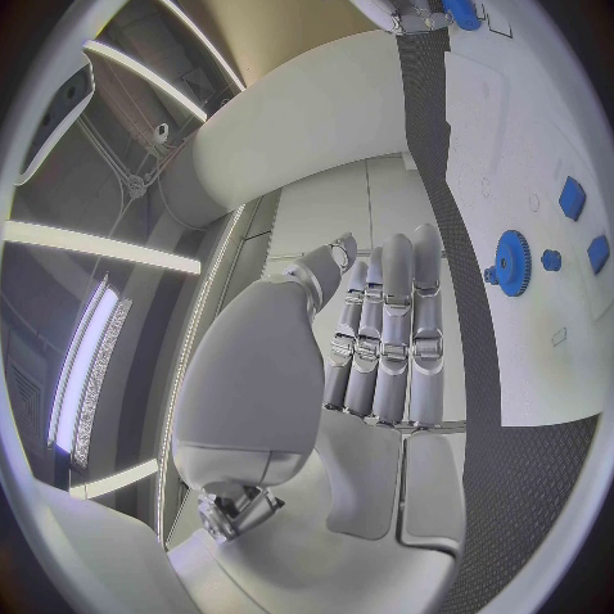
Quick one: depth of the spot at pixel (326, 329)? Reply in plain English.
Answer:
The range from the camera to the spot at pixel (326, 329) is 103.0 cm.
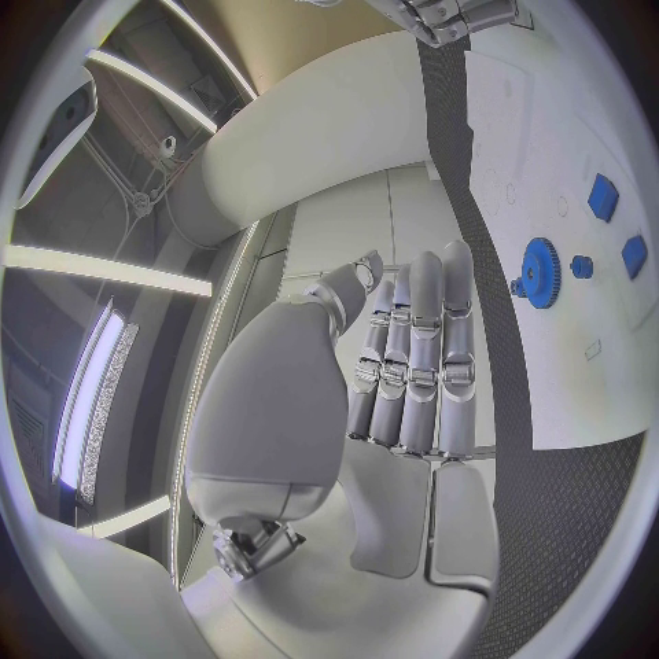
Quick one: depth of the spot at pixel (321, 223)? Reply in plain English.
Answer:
The range from the camera to the spot at pixel (321, 223) is 149.7 cm.
